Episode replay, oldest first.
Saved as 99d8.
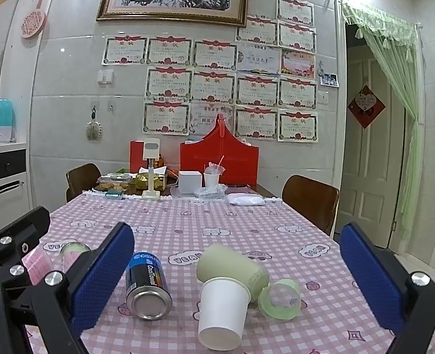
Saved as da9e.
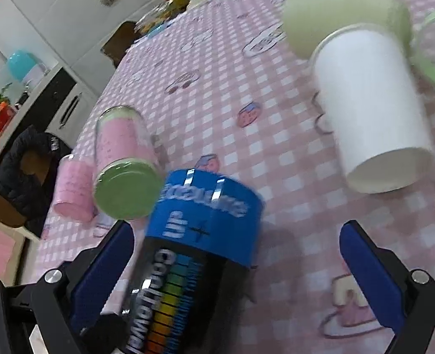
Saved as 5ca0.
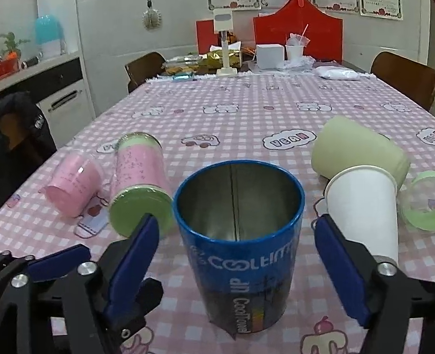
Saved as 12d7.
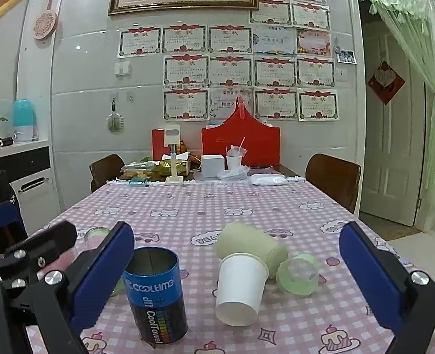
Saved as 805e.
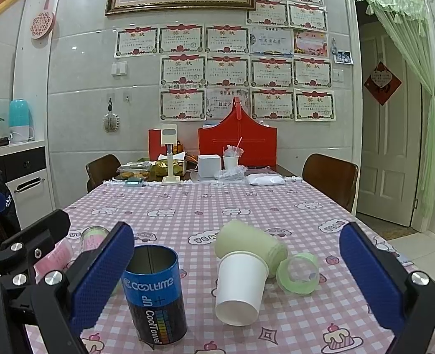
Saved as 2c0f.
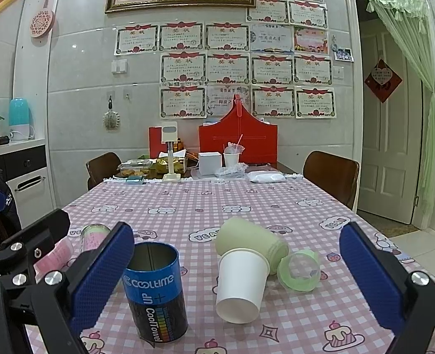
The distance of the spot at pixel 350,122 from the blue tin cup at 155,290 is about 65.1 in.
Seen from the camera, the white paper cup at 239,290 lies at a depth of 11.2 in.
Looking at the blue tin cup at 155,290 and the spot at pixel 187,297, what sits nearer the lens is the blue tin cup at 155,290.
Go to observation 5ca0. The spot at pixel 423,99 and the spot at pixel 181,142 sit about 29.9 in from each other.
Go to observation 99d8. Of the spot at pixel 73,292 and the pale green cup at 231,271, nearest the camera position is the spot at pixel 73,292.
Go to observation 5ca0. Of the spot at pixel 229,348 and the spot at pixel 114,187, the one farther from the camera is the spot at pixel 114,187.
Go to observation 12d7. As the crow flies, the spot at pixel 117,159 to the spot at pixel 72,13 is 43.4 in.
